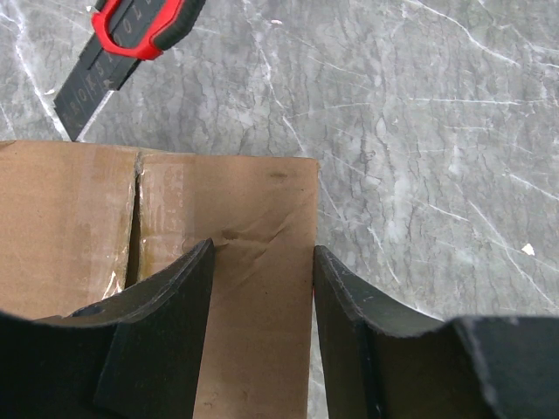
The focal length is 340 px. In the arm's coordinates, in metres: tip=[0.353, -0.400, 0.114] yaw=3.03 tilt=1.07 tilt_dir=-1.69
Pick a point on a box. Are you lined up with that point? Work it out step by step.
Box: at (96, 217)
Going straight down, the gripper lands at: (264, 252)
Gap right in the picture ≈ -0.073 m
Gap up in the picture ≈ 0.013 m
Picture right, in the arm's axes = (cos(yaw), sin(yaw)) = (cos(3.03), sin(3.03)) = (-0.994, 0.111)
Picture up, in the arm's axes = (-sin(yaw), cos(yaw)) = (-0.111, -0.994)
Move = gap right * picture right + gap up * picture up = -0.073 * (-0.994, 0.111) + 0.013 * (-0.111, -0.994) = (0.071, -0.021) m
New position = tip + move = (0.353, -0.400) + (0.071, -0.021) = (0.424, -0.421) m
Length of the move = sqrt(0.071^2 + (-0.021)^2) = 0.074 m
Lined up (within 0.02 m)? 0.074 >= 0.02, so no
